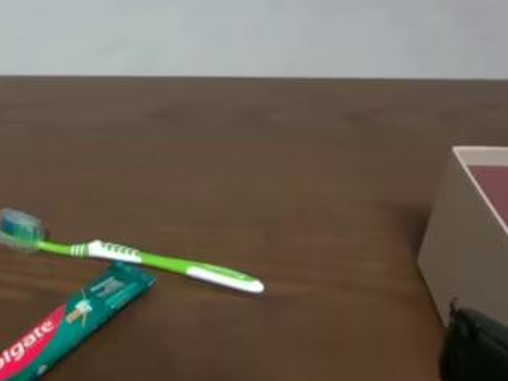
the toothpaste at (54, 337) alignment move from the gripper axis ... left 7.0 centimeters / down 13.8 centimeters
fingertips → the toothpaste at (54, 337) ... 20.6 centimeters
